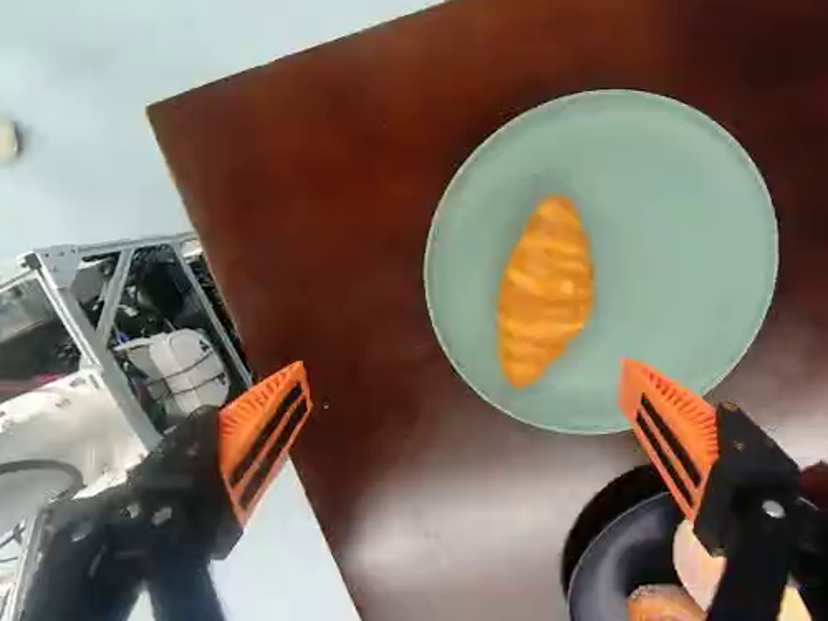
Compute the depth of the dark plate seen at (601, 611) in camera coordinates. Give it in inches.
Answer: 15.0 in
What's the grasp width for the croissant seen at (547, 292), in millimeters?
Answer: 64 mm
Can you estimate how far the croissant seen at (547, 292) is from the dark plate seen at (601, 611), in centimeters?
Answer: 34.1 cm
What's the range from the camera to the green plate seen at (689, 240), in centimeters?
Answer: 29.3 cm
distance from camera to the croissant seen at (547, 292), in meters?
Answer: 0.270 m
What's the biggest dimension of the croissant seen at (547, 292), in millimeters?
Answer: 126 mm
